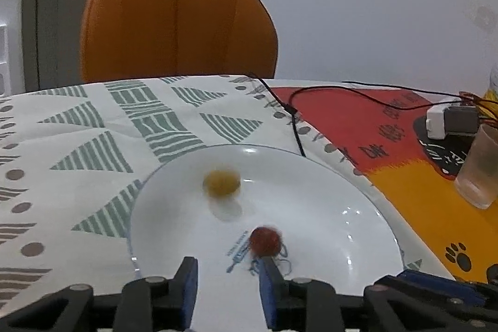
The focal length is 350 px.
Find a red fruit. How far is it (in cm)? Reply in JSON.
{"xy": [265, 241], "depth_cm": 25.9}
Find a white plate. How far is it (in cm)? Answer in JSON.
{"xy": [338, 238], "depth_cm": 28.3}
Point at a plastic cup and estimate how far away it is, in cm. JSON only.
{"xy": [495, 159], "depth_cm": 36.2}
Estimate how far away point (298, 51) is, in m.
1.131
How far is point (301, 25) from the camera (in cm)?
108.4
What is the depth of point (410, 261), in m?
0.290
